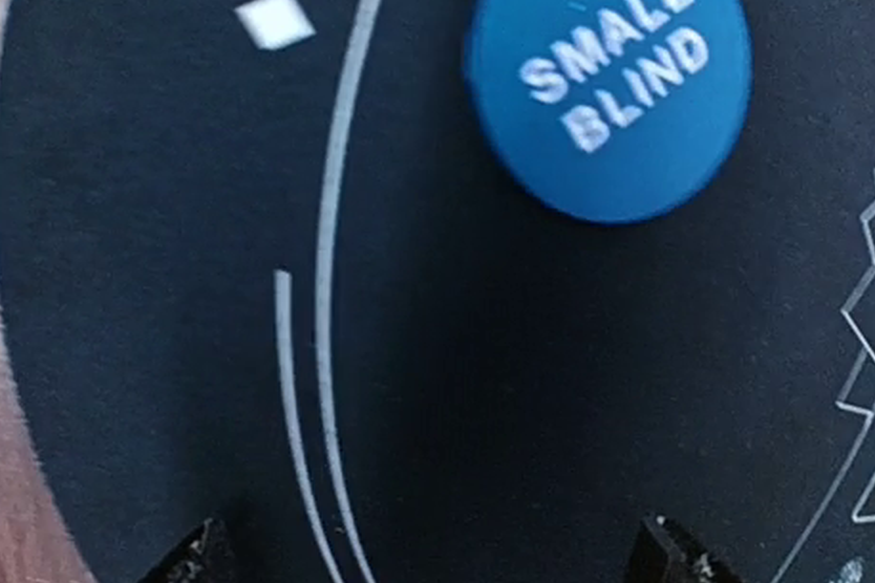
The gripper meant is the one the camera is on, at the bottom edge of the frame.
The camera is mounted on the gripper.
- The gripper should point straight at the blue disc. How far must it move in each in-plane direction?
[A] right 1.0in, down 2.8in
[B] right 1.0in, up 2.8in
[C] left 1.0in, down 2.8in
[D] left 1.0in, up 2.8in
- B
- How far must I push the gripper forward so the fingertips line up with the blue disc?
[A] 1.2in
[B] 1.9in
- A
